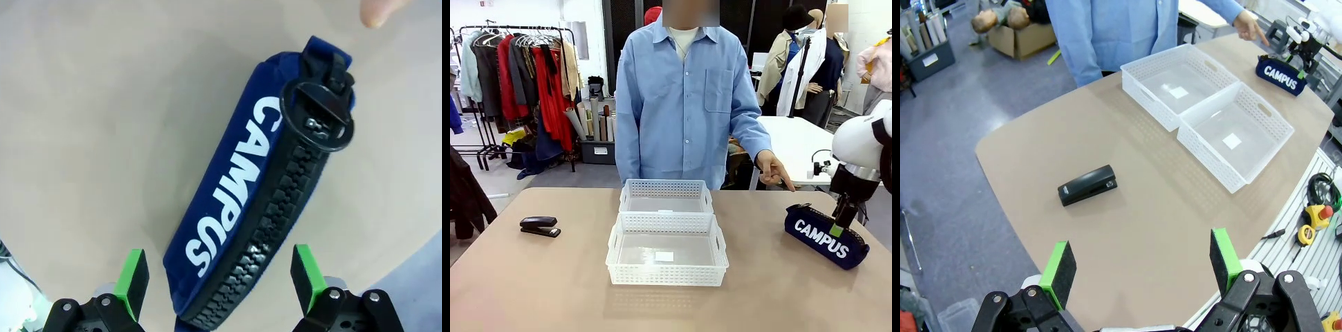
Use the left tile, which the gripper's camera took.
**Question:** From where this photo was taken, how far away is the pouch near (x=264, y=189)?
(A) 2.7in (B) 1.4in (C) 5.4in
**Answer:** (C)

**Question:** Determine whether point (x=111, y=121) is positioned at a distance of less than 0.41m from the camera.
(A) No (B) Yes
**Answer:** (B)

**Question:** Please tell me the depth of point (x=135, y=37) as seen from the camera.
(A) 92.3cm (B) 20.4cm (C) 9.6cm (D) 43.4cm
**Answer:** (B)

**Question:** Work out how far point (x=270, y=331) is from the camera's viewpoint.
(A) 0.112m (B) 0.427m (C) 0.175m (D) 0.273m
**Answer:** (D)

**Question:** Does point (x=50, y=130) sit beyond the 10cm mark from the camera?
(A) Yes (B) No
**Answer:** (A)

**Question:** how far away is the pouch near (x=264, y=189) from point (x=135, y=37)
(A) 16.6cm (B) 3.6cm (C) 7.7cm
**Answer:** (A)

